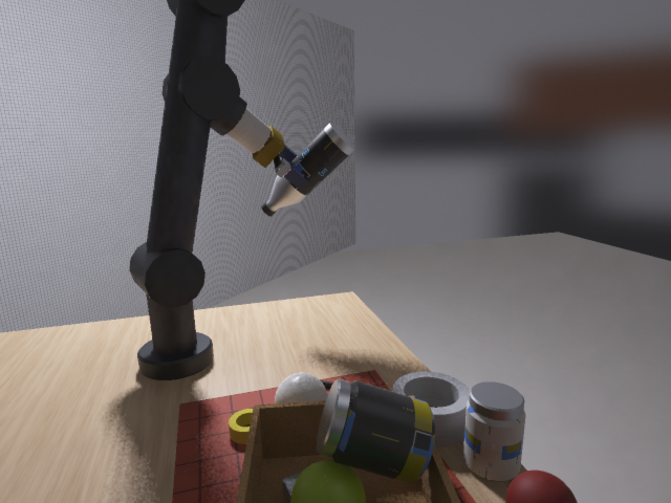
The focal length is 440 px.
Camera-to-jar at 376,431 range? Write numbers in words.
forty-one centimetres

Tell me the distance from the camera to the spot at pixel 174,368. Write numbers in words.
seventy-four centimetres

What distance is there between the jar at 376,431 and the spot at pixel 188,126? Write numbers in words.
fifty-four centimetres

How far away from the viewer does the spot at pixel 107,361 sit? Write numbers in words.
eighty-two centimetres

